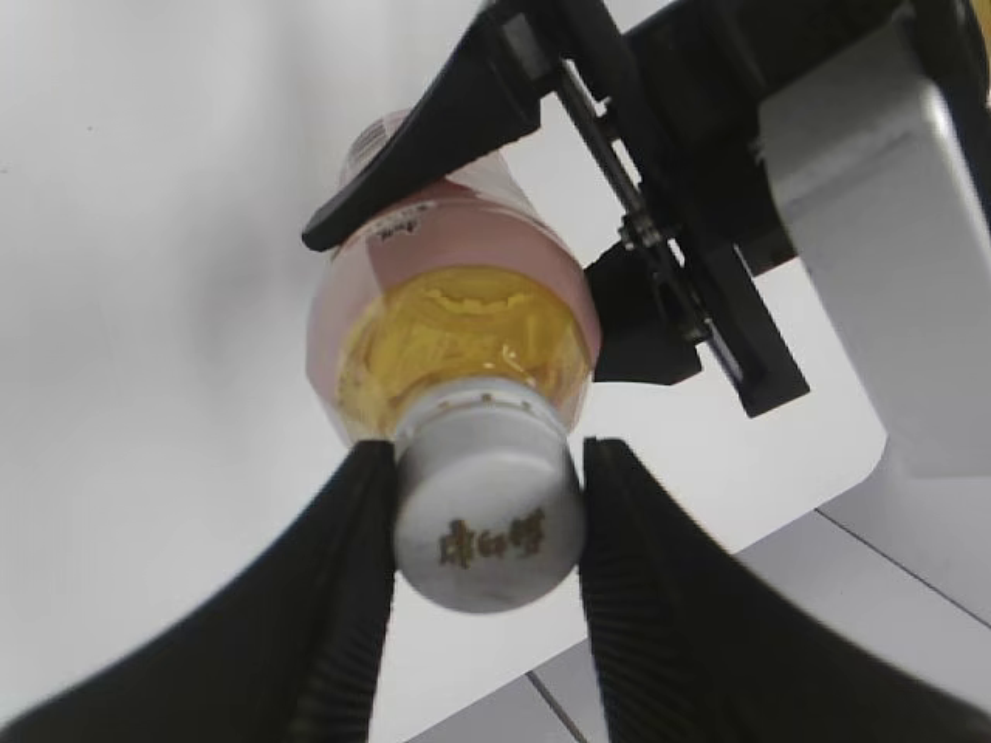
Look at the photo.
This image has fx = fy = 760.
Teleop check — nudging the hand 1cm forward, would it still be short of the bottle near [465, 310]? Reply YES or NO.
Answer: YES
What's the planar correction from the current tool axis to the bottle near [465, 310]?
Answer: 0.2in to the left, 1.0in up.
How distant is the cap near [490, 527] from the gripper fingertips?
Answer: Roughly 0.7in.
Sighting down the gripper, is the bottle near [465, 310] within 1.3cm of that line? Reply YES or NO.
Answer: NO
